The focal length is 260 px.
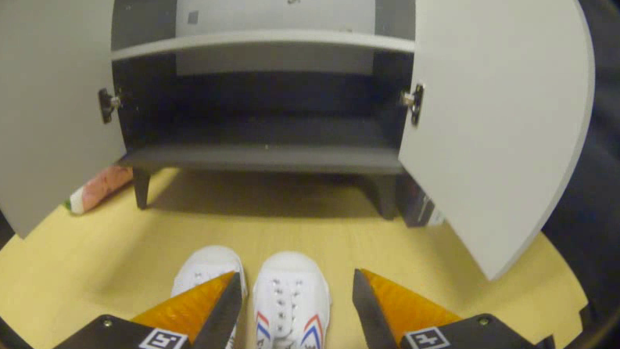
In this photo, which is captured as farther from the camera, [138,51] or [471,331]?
[138,51]

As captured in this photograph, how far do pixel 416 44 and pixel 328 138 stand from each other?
236mm

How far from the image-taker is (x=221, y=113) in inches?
23.03

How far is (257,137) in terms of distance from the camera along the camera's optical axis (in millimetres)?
435

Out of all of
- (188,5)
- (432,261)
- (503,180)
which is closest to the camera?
(503,180)

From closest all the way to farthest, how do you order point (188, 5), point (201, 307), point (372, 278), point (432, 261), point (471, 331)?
point (471, 331)
point (201, 307)
point (372, 278)
point (432, 261)
point (188, 5)

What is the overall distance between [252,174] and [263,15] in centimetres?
43.6

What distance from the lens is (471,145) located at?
202 millimetres

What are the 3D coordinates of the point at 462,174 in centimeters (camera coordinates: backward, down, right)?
(-21.6, 0.1, 15.1)

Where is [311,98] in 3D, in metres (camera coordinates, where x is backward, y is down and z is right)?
(-0.627, -0.225, 0.006)

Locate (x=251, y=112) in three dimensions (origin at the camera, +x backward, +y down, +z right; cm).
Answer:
(-59.8, -17.7, -14.6)

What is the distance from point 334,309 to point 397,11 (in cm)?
55.9

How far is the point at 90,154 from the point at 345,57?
60.8cm

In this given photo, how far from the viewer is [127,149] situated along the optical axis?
13.74 inches

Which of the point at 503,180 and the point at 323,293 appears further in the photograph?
the point at 323,293

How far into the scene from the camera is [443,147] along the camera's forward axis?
0.816 feet

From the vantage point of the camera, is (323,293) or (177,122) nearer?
(323,293)

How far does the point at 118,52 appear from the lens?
26.9cm

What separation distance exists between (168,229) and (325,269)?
10.25 inches

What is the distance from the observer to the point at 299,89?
2.009ft

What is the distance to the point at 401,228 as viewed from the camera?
1.302ft

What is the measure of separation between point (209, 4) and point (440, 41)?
544 millimetres

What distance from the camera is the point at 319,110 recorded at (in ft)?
2.086
